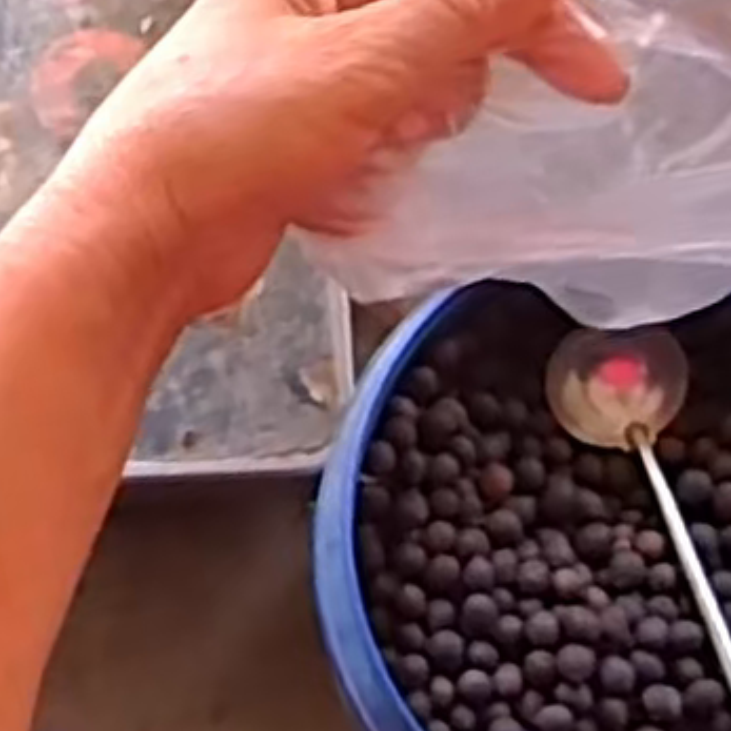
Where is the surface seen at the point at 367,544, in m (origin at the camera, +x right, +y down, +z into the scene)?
(0.001, 0.071, 0.553)

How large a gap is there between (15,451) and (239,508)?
492mm

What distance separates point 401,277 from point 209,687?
443 millimetres

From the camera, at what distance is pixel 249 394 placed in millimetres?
717

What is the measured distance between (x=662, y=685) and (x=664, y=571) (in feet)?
0.165

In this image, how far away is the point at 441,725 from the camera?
0.530 m

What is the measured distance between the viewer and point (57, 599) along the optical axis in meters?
0.296

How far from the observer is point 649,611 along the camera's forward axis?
557 millimetres

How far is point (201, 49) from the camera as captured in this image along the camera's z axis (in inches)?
11.83

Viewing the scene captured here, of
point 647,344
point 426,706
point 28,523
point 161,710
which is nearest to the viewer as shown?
point 28,523

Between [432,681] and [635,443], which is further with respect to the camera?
[635,443]

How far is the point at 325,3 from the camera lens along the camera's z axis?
1.033ft

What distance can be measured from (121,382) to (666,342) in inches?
13.27

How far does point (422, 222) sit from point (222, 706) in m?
0.455

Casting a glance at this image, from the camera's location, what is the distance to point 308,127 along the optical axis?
293mm

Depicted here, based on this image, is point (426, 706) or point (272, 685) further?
point (272, 685)

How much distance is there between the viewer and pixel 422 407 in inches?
22.98

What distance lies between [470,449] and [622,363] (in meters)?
0.071

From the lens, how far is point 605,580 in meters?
0.572

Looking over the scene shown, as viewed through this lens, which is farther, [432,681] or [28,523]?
[432,681]

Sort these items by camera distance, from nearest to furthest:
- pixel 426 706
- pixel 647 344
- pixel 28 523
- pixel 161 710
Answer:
1. pixel 28 523
2. pixel 426 706
3. pixel 647 344
4. pixel 161 710

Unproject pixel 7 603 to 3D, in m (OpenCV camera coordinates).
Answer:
(-0.074, 0.049, 0.279)

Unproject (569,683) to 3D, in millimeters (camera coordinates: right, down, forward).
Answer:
(78, 122, 538)
